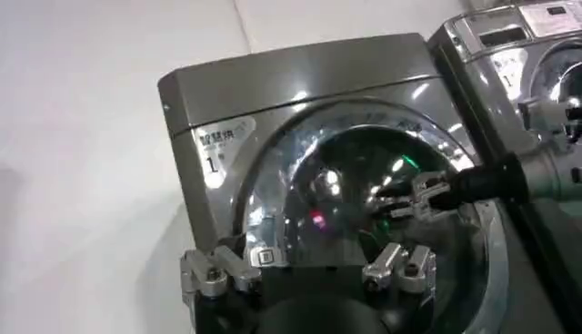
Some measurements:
Of the two, the spot at (487,181) and the door at (300,154), which is closest to the camera?
The spot at (487,181).
Camera-to-spot at (15,102) range?
1.182 m.
What's the distance to the spot at (549,304) from the camera position?
0.606 m.
